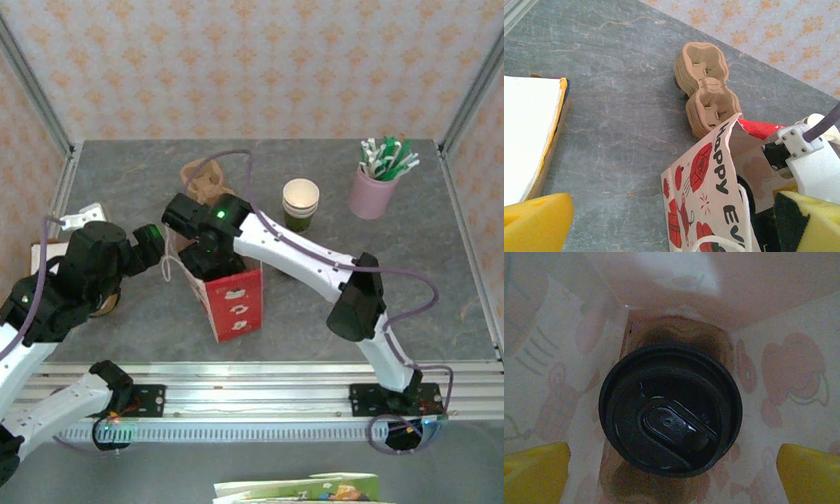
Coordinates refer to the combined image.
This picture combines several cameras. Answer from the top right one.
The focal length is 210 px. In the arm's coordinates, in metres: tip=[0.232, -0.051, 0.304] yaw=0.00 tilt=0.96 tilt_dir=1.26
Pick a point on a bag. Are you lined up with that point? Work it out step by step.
Bag: at (714, 177)
Spot straight below the gripper: (604, 219)
Gap right in the picture: about 0.077 m
Gap up in the picture: about 0.032 m
Picture right, in the arm's axes = (cos(yaw), sin(yaw)) = (cos(0.00), sin(0.00)) = (1.000, 0.000)
Picture up, in the arm's axes = (-sin(yaw), cos(yaw)) = (0.000, 1.000)
Move = gap right * picture right + gap up * picture up = 0.077 * (1.000, 0.000) + 0.032 * (0.000, 1.000) = (0.077, 0.032) m
Goal = tip + move = (0.232, -0.051) + (0.077, 0.032) = (0.309, -0.019) m
Distance to move = sqrt(0.077^2 + 0.032^2) = 0.083 m
Lined up (within 0.02 m)? 0.083 >= 0.02, so no
